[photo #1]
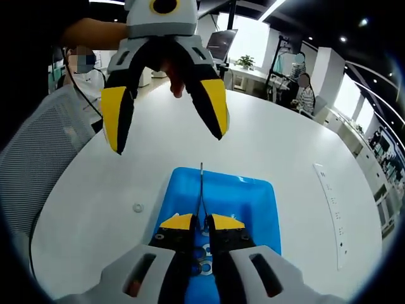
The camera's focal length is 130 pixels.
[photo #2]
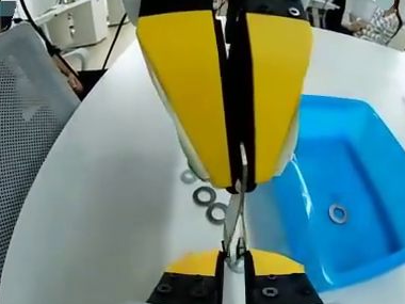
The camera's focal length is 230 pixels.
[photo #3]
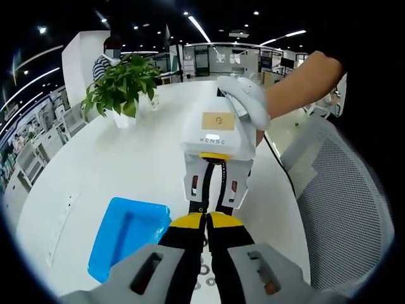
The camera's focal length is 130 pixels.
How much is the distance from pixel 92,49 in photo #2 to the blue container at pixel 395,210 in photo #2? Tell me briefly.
3399 millimetres
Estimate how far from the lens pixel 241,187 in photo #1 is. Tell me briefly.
The depth is 160 millimetres.
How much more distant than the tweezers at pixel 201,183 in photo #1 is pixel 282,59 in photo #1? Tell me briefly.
It's 986 millimetres deeper.
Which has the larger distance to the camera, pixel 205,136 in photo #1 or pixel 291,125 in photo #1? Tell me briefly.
Pixel 291,125 in photo #1, I'd say.
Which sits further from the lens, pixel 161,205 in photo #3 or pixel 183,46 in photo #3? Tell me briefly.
Pixel 183,46 in photo #3.
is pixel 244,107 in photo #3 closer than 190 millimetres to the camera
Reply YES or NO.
YES
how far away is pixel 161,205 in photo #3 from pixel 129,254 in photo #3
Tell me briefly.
Approximately 124 millimetres.
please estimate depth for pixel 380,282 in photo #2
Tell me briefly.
About 112 millimetres from the camera.
